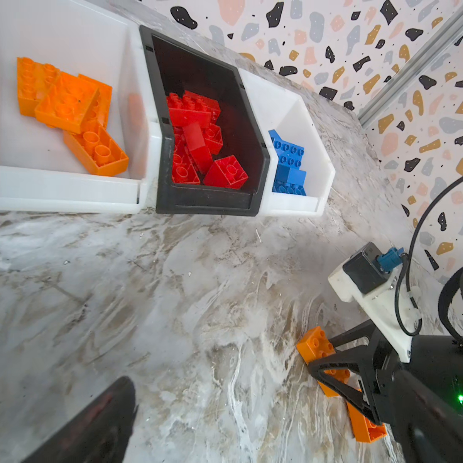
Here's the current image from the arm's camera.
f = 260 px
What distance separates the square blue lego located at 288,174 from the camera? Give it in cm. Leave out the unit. 34.6
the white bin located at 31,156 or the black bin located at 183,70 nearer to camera white bin
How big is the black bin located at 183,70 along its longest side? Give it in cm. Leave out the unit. 18.4
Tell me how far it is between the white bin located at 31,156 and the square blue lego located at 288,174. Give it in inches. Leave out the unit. 10.5
